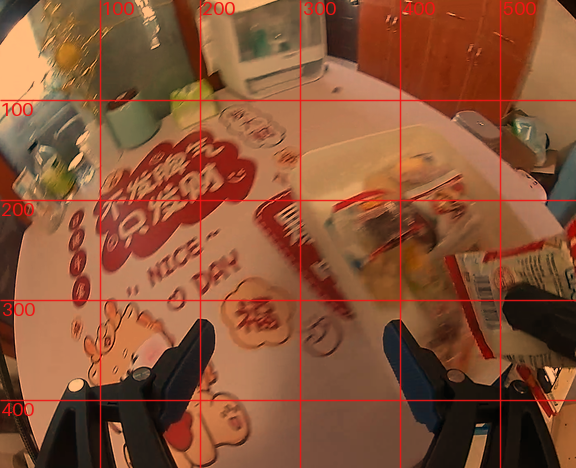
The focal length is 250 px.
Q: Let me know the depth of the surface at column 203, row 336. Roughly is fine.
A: 10 cm.
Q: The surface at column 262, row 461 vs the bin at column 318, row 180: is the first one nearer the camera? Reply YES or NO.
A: YES.
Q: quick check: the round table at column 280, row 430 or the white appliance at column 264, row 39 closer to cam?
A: The round table.
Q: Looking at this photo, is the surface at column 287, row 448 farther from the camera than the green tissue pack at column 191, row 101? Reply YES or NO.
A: NO.
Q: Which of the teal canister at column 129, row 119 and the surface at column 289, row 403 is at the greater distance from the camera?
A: The teal canister at column 129, row 119.
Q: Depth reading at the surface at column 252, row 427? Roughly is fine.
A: 21 cm.
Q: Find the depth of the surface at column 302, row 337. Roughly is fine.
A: 26 cm.
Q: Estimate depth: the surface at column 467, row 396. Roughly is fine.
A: 5 cm.
